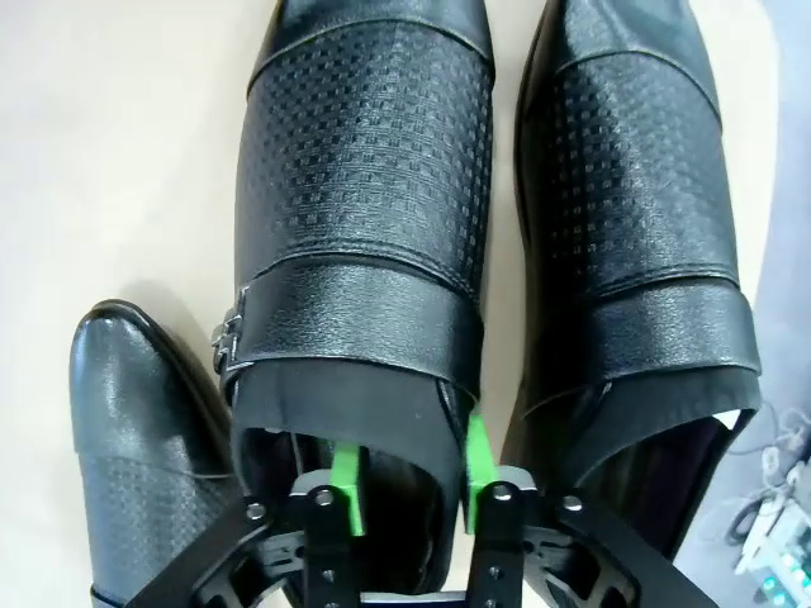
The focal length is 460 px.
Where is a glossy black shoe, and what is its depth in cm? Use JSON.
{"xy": [350, 342], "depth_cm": 10.1}
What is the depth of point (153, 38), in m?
0.151
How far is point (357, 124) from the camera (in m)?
0.113
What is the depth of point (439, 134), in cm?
11.7
